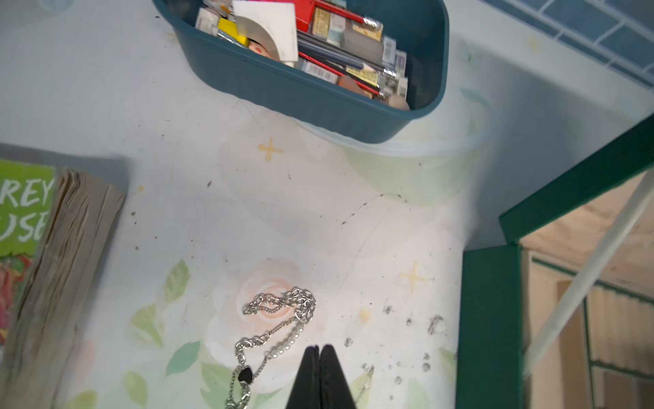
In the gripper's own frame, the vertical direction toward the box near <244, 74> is up.
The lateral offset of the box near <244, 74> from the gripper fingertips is 60 mm to the left.
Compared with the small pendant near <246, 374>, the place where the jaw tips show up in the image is higher.
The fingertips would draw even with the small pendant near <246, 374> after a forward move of 44 mm.
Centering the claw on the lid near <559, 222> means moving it 179 mm to the right and 10 mm up.
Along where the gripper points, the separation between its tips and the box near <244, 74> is 148 mm.
